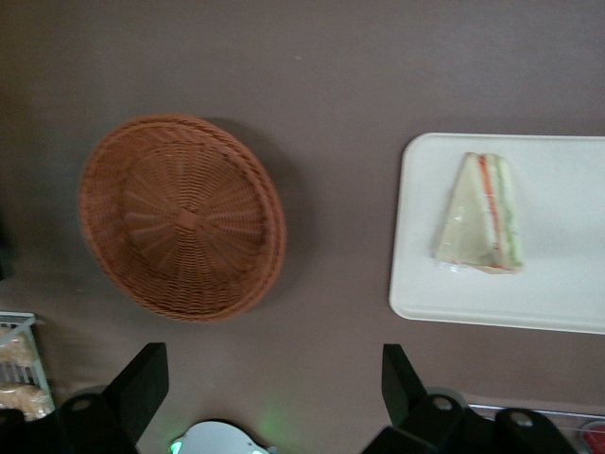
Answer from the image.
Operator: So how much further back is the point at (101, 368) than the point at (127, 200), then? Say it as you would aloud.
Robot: fourteen centimetres
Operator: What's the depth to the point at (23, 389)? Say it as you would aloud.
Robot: sixty-six centimetres
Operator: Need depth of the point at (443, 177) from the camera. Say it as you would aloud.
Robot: forty-seven centimetres
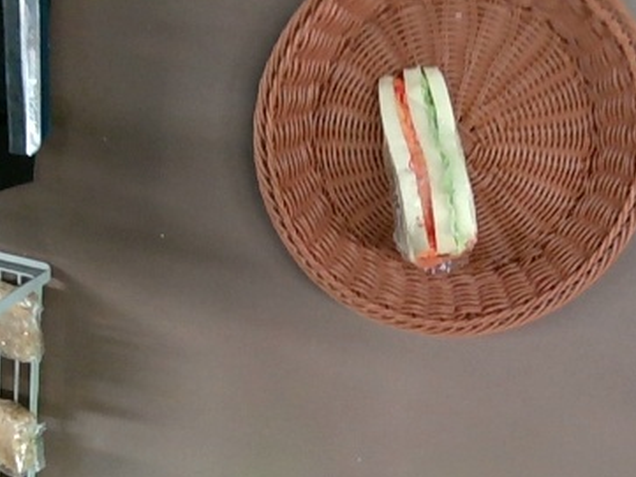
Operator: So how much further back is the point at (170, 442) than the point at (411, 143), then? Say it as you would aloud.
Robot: nineteen centimetres
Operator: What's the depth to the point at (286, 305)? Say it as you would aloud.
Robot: sixty-one centimetres
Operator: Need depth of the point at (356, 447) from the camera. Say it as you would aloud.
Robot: sixty-four centimetres
